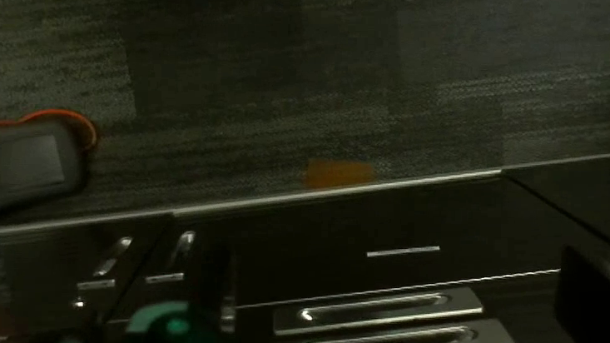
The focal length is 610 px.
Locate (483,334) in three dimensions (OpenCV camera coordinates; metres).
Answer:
(0.154, 0.142, 0.534)

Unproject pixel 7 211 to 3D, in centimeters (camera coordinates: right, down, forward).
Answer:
(-59.5, 7.9, 119.9)

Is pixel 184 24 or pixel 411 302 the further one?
pixel 184 24

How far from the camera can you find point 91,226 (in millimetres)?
1049

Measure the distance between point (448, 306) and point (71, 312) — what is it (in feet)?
1.321

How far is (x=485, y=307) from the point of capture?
23.23 inches

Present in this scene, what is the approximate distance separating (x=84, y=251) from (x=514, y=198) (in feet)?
2.138

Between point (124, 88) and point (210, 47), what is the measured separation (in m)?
0.192

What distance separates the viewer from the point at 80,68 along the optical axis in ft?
3.899

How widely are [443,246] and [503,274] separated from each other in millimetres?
113

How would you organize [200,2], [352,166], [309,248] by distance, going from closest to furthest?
[309,248] → [200,2] → [352,166]

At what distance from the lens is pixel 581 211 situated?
826mm

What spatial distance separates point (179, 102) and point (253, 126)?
0.506 ft

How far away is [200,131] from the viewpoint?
1221mm

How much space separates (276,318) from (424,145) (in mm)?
693

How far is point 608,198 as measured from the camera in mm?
859

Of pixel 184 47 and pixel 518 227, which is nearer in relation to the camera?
pixel 518 227

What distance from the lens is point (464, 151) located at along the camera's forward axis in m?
1.229

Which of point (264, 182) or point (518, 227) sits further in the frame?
point (264, 182)

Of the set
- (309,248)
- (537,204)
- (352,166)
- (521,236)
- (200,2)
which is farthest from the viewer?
(352,166)

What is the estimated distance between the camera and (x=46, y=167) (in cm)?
116.6

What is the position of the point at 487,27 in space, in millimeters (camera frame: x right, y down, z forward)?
(347, -276, 1184)

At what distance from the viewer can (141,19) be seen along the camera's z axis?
3.831 feet
